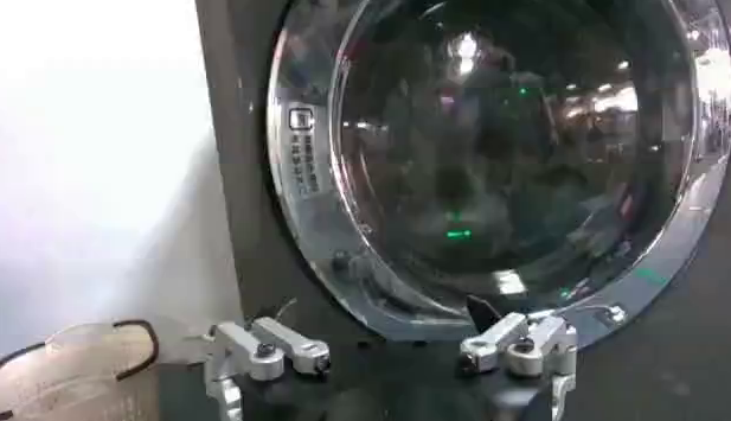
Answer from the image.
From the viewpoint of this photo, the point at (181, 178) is 1179 millimeters away.
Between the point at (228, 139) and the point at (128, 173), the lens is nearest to the point at (228, 139).
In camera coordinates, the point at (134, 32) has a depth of 1129 millimeters.
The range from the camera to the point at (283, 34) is 412 millimeters.
